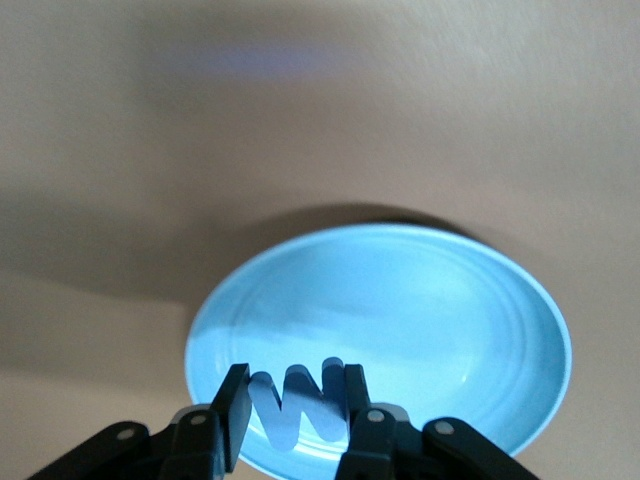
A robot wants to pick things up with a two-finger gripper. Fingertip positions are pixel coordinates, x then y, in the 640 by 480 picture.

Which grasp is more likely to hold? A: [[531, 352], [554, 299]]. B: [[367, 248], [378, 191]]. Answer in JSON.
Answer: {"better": "B", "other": "too_narrow"}

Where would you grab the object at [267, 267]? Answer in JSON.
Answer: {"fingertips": [[407, 259], [430, 190]]}

